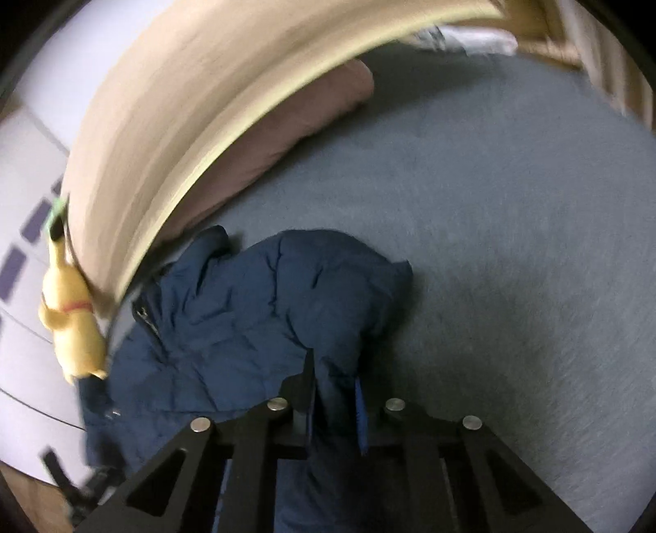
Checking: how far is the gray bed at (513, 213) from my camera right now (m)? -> About 0.139 m from the camera.
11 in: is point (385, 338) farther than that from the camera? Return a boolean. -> false
